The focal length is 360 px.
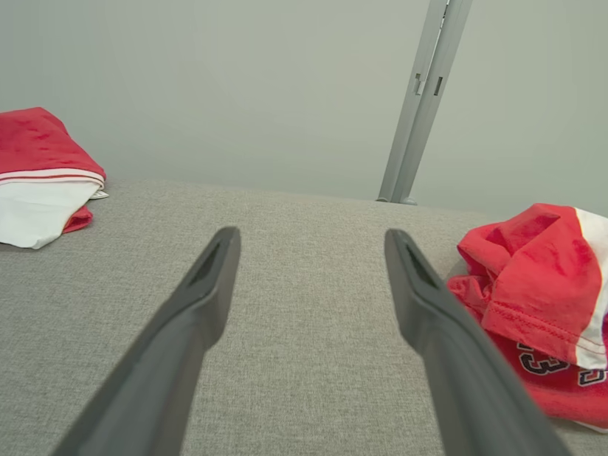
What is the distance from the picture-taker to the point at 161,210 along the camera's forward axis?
37.4 centimetres

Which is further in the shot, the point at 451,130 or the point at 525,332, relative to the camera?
the point at 451,130

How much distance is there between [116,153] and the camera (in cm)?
71.3

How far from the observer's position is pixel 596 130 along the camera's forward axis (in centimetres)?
73.9

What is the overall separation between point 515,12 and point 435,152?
0.278 meters

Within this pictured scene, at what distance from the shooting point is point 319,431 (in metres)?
0.201

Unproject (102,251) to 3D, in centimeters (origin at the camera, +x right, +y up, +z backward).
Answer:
(-17.0, -1.9, -30.1)

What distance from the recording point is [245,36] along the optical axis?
2.027 ft

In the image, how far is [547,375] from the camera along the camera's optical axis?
23.1 centimetres

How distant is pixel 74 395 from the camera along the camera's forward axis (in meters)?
0.196

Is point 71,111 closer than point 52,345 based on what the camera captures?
No

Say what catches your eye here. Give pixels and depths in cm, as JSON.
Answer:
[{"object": "red garment", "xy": [569, 313], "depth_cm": 20.9}]

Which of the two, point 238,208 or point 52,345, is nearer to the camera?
point 52,345

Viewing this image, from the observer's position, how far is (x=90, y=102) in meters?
0.661

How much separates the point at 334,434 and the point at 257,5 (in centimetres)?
63.8

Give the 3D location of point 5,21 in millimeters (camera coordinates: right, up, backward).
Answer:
(-516, 357, -583)

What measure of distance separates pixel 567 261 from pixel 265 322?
20.5cm

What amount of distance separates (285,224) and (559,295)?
0.244 meters
